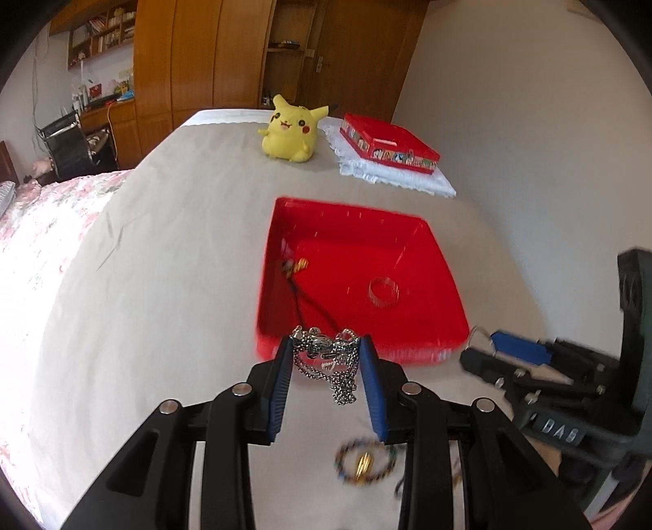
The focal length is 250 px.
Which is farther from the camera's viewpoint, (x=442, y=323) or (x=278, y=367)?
(x=442, y=323)

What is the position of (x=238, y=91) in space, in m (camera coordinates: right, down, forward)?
(-0.668, -1.424, 1.435)

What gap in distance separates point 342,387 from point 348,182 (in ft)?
1.690

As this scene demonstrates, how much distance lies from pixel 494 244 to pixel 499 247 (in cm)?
1.7

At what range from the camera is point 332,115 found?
2.208 metres

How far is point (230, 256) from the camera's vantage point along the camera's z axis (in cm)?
35.1

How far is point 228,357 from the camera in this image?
0.263m

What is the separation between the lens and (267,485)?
18.3cm

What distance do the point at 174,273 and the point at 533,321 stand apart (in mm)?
692

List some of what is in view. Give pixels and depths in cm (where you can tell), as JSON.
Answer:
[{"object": "bunched silver chain", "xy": [327, 359]}, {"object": "cloth-covered bed", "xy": [163, 265], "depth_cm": 31.5}]

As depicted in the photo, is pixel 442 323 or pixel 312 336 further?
pixel 442 323

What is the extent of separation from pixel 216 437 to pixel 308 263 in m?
0.329

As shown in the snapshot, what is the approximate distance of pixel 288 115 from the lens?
459 mm

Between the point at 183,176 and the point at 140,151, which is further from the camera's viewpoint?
the point at 140,151

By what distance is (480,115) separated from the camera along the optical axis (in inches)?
41.79

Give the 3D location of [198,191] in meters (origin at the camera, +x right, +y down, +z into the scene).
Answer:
(-0.255, -0.170, 0.429)

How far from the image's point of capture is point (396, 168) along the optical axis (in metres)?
0.616

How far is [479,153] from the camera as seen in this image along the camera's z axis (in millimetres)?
1148
